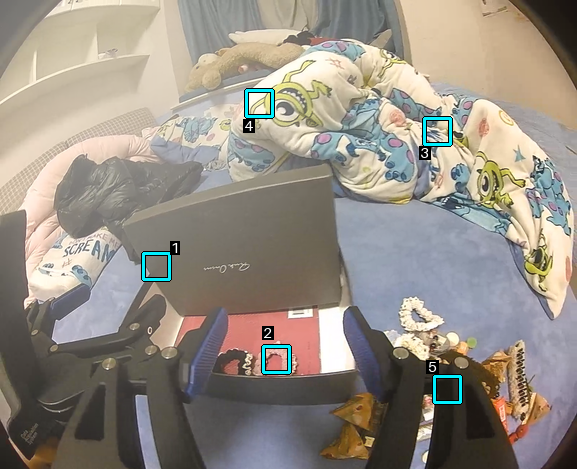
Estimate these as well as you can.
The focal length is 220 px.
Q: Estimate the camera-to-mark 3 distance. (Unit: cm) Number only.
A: 53
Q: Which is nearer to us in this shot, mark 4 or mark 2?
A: mark 2
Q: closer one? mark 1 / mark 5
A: mark 5
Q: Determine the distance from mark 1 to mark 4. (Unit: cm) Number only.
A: 49
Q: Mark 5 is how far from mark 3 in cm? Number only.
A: 78
